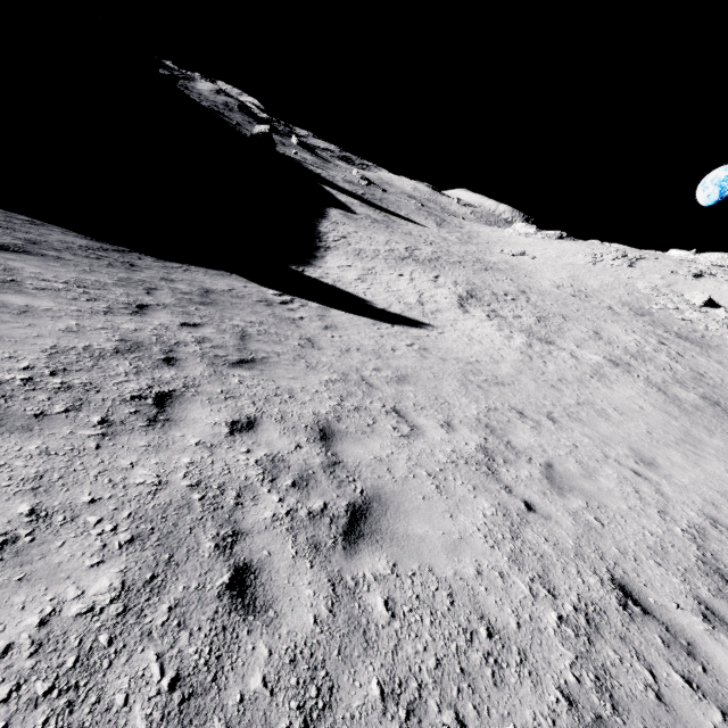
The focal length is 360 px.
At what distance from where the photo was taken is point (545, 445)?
25.2 feet

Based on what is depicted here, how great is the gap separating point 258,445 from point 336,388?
10.0ft

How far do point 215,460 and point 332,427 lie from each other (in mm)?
2054

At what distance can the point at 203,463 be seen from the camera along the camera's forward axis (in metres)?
3.67

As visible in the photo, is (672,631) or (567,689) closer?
(567,689)

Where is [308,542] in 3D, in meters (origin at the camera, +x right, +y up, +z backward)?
(-0.48, -1.55, -3.16)

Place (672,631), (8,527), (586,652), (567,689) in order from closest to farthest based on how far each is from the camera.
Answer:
(8,527) < (567,689) < (586,652) < (672,631)

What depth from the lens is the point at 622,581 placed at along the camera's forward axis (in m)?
4.15

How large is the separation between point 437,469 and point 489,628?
2.48 metres

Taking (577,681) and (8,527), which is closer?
(8,527)

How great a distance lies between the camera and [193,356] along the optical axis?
629 cm

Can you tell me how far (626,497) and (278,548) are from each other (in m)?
6.29

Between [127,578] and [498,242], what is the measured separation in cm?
6613

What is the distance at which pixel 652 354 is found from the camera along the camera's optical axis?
2138 cm

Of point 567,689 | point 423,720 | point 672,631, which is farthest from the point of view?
point 672,631

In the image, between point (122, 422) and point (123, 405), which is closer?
point (122, 422)

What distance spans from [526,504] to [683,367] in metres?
21.4

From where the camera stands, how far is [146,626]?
2.09 m

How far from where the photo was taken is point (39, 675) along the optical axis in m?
1.73

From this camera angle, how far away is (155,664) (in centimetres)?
193

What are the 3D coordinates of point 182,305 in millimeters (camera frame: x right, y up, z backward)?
(-4540, 1466, -9109)

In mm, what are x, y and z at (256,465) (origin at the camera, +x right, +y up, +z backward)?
(-1169, -1107, -3957)

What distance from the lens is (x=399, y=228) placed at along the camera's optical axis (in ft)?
169
